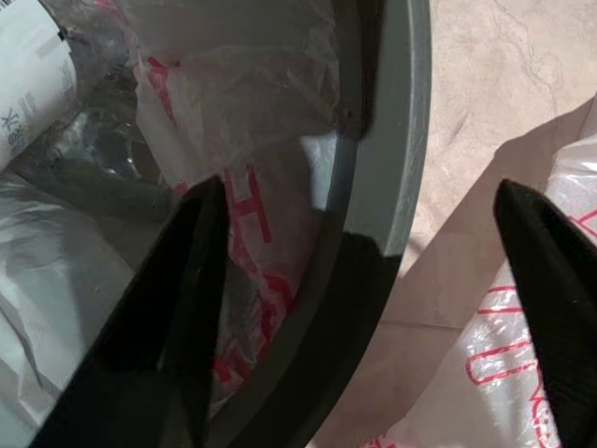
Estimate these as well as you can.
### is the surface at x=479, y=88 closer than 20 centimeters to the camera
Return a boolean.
False

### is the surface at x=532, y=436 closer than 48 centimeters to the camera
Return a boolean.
True

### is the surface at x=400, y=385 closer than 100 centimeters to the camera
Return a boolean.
True

